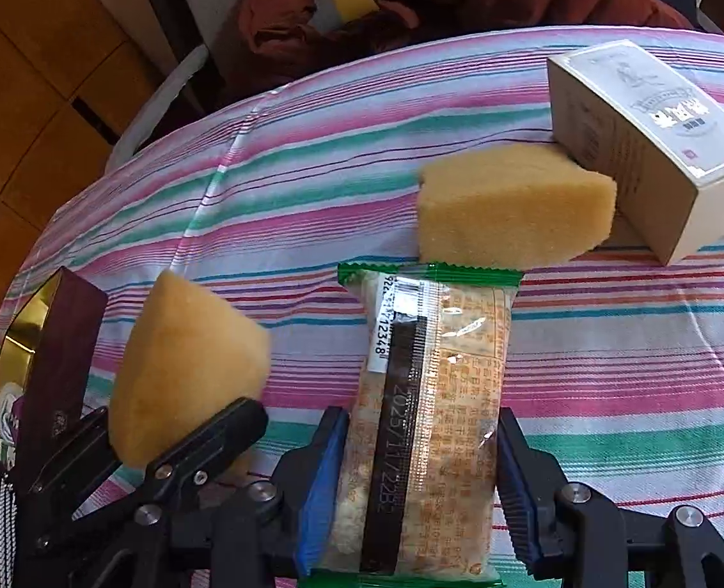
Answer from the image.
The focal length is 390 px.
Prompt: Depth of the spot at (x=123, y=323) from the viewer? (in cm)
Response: 26.3 cm

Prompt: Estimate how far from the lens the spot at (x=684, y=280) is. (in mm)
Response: 118 mm

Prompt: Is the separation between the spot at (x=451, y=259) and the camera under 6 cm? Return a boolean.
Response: false

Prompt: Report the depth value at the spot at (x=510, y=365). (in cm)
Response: 13.6 cm

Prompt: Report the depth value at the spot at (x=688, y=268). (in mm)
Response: 119 mm

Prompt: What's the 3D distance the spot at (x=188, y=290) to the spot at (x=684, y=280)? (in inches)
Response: 7.6 in

